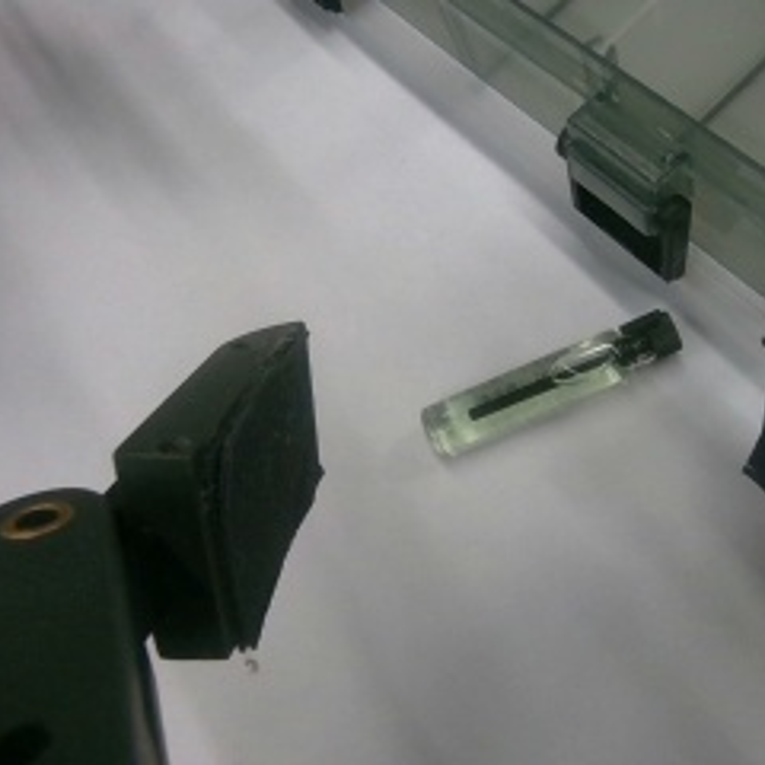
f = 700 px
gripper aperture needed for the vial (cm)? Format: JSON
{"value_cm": 1.0}
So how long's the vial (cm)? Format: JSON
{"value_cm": 5.2}
